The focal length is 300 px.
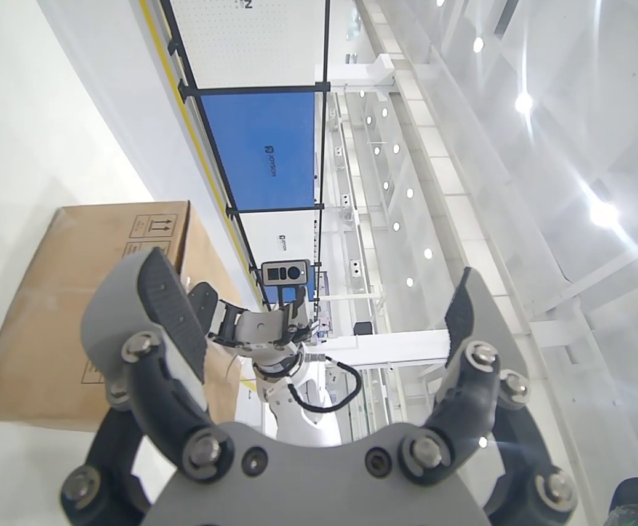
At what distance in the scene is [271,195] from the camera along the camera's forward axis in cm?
332.2

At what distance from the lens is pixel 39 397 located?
236mm

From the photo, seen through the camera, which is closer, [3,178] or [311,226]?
[3,178]

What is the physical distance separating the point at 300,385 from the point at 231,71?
2.459 meters

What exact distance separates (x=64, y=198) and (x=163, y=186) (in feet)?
5.925

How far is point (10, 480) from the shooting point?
26.1cm

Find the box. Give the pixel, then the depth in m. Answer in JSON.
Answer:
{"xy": [70, 299], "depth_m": 0.281}

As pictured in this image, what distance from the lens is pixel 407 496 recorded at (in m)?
0.056

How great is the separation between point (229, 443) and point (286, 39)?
2517 millimetres

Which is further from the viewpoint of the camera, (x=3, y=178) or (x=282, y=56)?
(x=282, y=56)

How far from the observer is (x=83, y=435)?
36.3 cm

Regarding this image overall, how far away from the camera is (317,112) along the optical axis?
8.800 feet

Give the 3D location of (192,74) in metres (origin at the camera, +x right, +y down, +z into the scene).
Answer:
(-0.968, -1.442, 2.154)

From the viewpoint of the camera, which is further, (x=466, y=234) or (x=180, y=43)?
(x=466, y=234)

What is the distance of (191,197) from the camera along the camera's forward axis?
2426 mm

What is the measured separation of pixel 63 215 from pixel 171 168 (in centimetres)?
200.1

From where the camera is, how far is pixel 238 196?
3.313 metres

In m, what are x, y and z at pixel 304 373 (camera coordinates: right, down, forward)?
(-0.020, 0.153, 0.409)
